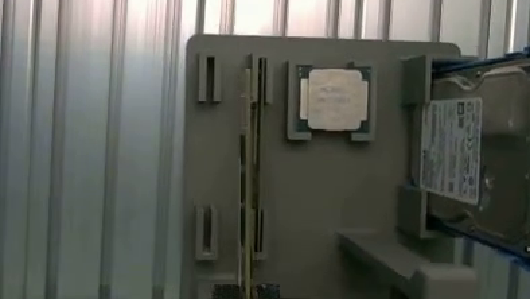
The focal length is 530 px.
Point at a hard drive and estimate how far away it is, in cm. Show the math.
Position in the image: (503, 154)
Edge pixels: (494, 245), (512, 57)
Size in pixels = sqrt((512 - 494)**2 + (245 - 57)**2) = 189 px
Actual size ~ 10.2 cm
Distance = focal length * actual size / size in pixels = 530 * 10.2 / 189 = 28.6 cm
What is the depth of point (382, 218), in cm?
39.7
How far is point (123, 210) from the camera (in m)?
0.392
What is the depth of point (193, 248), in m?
0.389
